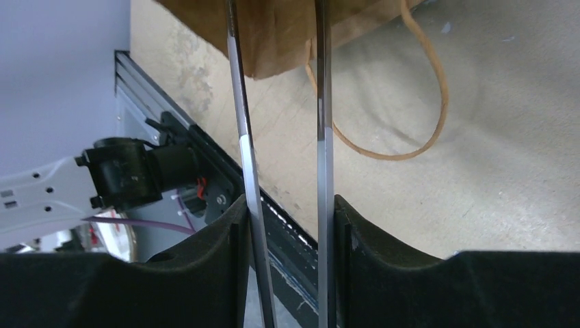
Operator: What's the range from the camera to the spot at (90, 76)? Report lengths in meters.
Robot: 0.542 meters
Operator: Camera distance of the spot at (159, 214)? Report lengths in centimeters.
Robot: 58.6 centimeters
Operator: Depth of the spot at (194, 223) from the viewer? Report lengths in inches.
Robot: 19.5 inches
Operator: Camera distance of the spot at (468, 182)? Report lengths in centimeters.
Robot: 20.7 centimeters
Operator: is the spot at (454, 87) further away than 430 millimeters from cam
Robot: no
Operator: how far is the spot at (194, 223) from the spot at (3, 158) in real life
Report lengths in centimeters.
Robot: 37.2 centimeters
